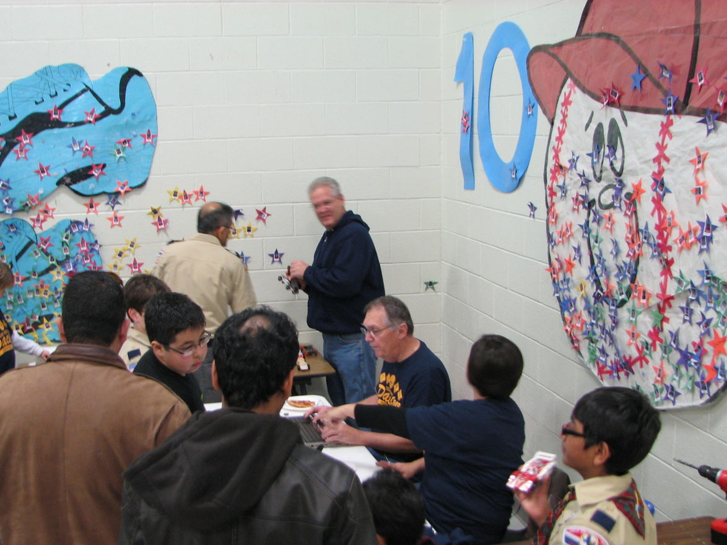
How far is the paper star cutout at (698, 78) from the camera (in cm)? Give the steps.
Edge pixels: (705, 70), (693, 85)
Physical span ≈ 6.1 cm
Span in pixels = √((705 - 693)² + (85 - 70)²) = 19 px
Focal length ≈ 760 px
Depth = focal length × physical span / span in pixels = 760 × 6.1 / 19 = 244.0 cm
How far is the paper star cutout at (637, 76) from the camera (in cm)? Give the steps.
Edge pixels: (639, 67), (631, 88)
Physical span ≈ 8.0 cm
Span in pixels = √((639 - 631)² + (88 - 67)²) = 22 px
Depth = focal length × physical span / span in pixels = 760 × 8.0 / 22 = 276.4 cm
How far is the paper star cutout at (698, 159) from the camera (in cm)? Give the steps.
Edge pixels: (706, 151), (695, 175)
Physical span ≈ 8.2 cm
Span in pixels = √((706 - 695)² + (175 - 151)²) = 26 px
Depth = focal length × physical span / span in pixels = 760 × 8.2 / 26 = 239.7 cm
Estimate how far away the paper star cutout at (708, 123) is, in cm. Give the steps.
Edge pixels: (706, 109), (706, 135)
Physical span ≈ 8.1 cm
Span in pixels = 135 - 109 = 26 px
Depth = focal length × physical span / span in pixels = 760 × 8.1 / 26 = 236.8 cm
